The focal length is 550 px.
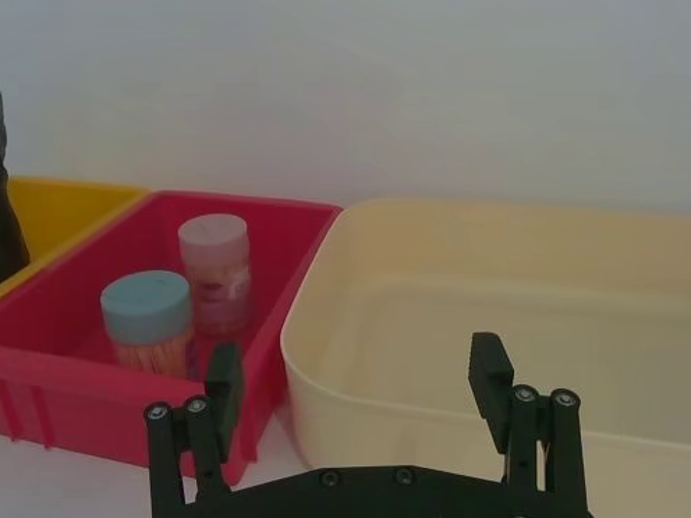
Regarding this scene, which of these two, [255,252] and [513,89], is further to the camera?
[255,252]

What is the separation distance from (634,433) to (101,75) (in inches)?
20.15

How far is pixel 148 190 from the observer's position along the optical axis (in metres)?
0.491

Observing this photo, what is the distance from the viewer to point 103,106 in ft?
1.673

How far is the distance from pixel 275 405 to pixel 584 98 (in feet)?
1.036

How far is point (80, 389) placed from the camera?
270 millimetres

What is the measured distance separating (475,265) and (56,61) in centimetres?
42.9

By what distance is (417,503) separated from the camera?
109 millimetres

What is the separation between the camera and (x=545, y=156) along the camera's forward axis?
0.444 meters

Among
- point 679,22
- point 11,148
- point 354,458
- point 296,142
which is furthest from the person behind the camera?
point 11,148

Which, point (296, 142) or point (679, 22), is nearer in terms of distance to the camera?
point (679, 22)

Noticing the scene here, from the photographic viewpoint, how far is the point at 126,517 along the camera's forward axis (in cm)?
28.0

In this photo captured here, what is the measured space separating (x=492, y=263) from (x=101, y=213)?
354mm

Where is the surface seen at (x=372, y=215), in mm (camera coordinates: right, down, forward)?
(22, -36, 449)

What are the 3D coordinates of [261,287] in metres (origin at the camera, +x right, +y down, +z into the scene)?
(-0.070, 0.023, 0.457)

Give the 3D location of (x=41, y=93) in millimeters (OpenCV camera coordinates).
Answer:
(-300, -163, 520)

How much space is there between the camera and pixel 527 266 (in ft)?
1.482

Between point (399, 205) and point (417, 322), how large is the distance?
9.5 cm

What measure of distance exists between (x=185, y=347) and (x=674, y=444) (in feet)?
0.807

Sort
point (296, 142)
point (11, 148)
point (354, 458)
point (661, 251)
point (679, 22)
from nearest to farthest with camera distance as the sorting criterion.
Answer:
point (354, 458) → point (679, 22) → point (661, 251) → point (296, 142) → point (11, 148)

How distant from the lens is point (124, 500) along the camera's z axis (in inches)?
11.34

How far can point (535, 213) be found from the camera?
17.01 inches

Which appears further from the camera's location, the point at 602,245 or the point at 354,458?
the point at 602,245
